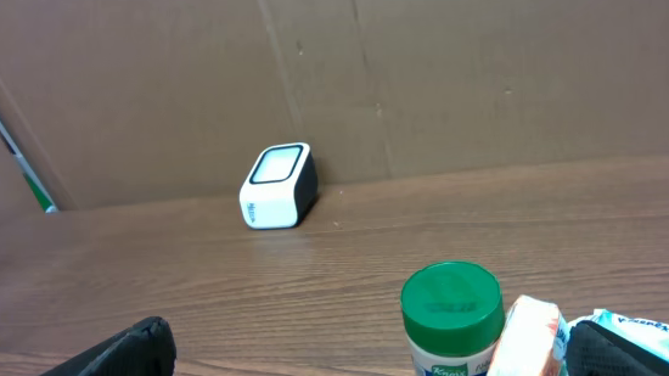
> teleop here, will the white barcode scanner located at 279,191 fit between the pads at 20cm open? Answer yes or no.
Yes.
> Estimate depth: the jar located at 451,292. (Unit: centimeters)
25.5
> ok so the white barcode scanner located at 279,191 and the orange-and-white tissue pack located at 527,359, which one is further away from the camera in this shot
white barcode scanner
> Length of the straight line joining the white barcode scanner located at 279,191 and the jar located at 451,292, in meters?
0.359
